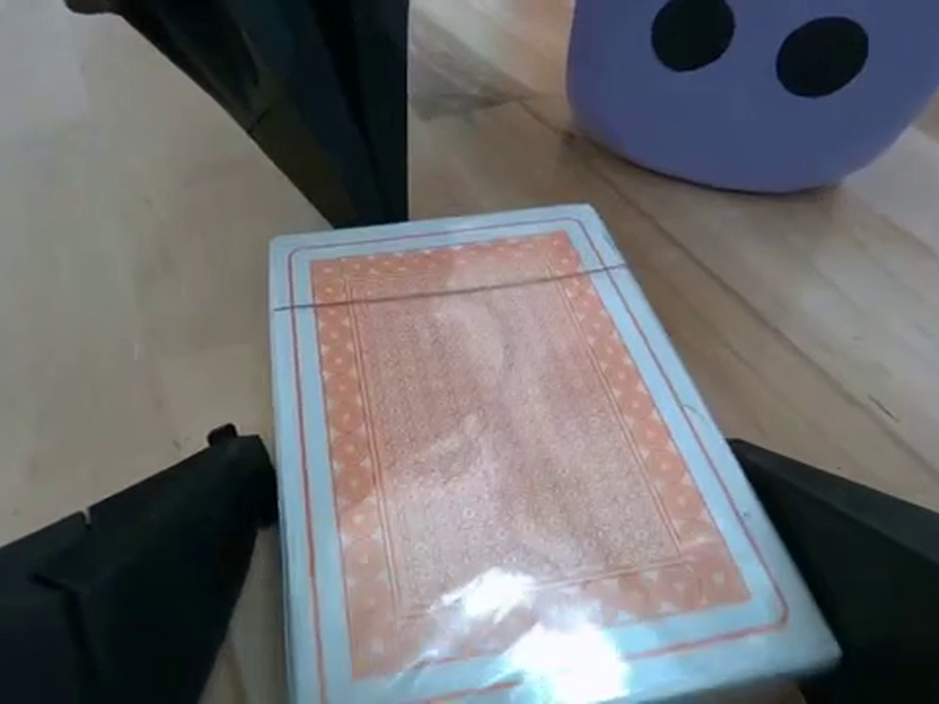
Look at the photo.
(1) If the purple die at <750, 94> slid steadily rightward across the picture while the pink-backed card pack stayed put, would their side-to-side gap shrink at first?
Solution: no
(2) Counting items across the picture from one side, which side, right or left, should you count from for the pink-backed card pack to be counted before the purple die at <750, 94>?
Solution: left
